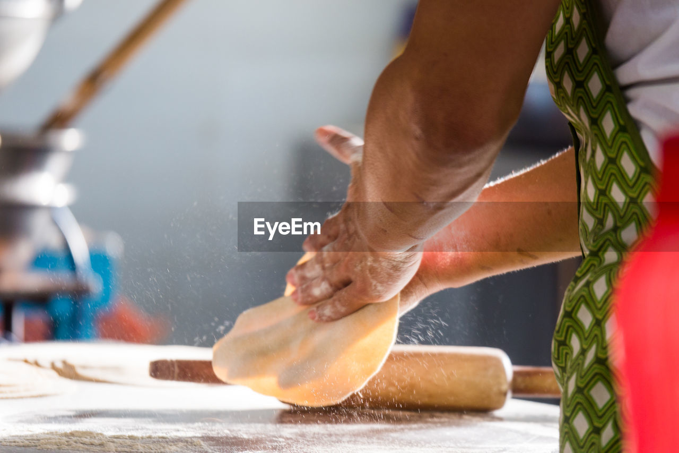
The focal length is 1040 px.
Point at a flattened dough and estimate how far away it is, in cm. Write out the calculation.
Location: (306, 351)
Edge pixels: (212, 360), (393, 343)
Size in pixels = √((393 - 212)² + (360 - 343)²) = 182 px
Physical size ≈ 16.7 cm
Distance = focal length × physical size / size in pixels = 1040 × 16.7 / 182 = 95.4 cm
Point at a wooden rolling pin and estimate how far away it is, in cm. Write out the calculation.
Location: (421, 379)
Edge pixels: (149, 368), (557, 385)
Size in pixels = √((557 - 149)² + (385 - 368)²) = 408 px
Physical size ≈ 40.3 cm
Distance = focal length × physical size / size in pixels = 1040 × 40.3 / 408 = 102.7 cm
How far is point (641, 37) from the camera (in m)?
0.678
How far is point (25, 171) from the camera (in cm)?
131.3
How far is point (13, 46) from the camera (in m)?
1.160
